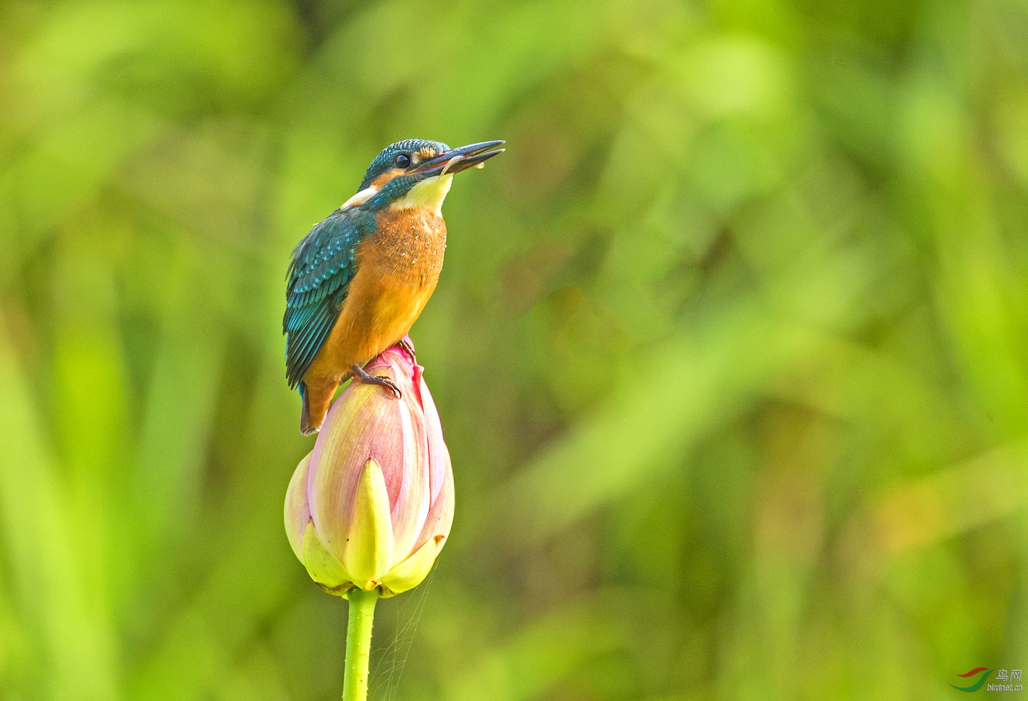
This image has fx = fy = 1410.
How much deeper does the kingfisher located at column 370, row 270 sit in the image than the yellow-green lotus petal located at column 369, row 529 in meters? 0.092 m.
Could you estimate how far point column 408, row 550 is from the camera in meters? 0.527 m.
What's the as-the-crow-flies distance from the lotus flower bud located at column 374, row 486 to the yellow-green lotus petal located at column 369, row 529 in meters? 0.016 m.
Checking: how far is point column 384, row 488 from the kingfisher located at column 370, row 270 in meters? 0.124 m.
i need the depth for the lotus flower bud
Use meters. 0.517 m.
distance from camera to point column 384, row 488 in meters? 0.520 m.
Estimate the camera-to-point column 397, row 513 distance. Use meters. 0.522 m.
